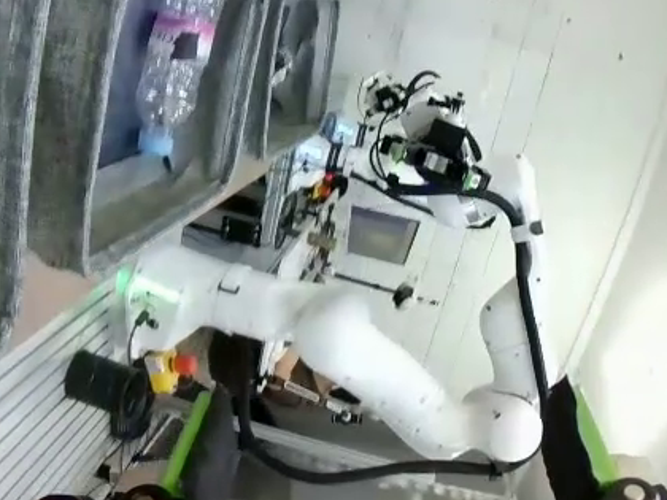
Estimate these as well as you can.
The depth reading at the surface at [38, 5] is 20 centimeters.
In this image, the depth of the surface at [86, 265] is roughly 33 centimeters.
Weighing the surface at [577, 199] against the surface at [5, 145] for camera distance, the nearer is the surface at [5, 145].
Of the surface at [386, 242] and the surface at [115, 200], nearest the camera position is the surface at [115, 200].
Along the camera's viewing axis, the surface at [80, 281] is 48 centimeters out.
